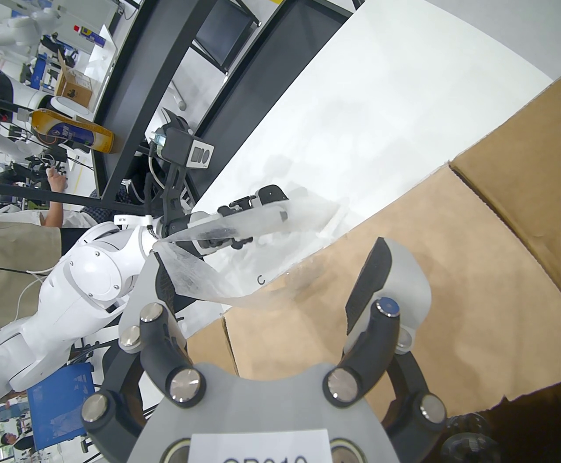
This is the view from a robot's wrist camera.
Question: closest to cam between the spot at pixel <405, 299> and the spot at pixel <306, 92>?
[A] the spot at pixel <405, 299>
[B] the spot at pixel <306, 92>
Answer: A

Question: Need the closer of the spot at pixel <135, 311> and the spot at pixel <480, 322> to the camera.
[A] the spot at pixel <135, 311>
[B] the spot at pixel <480, 322>
Answer: A

Question: Which object has the greater depth, the spot at pixel <311, 276> or the spot at pixel <48, 243>?
[A] the spot at pixel <48, 243>
[B] the spot at pixel <311, 276>
Answer: A

Question: What's the camera depth reading for the spot at pixel <281, 334>?
[A] 41.7 centimeters
[B] 27.4 centimeters
[C] 18.0 centimeters
Answer: C

Question: How much is the distance from the spot at pixel <48, 243> to the spot at pixel <405, 299>?
[A] 25.3 centimeters
[B] 14.0 centimeters
[C] 45.6 centimeters
[D] 82.3 centimeters
Answer: D

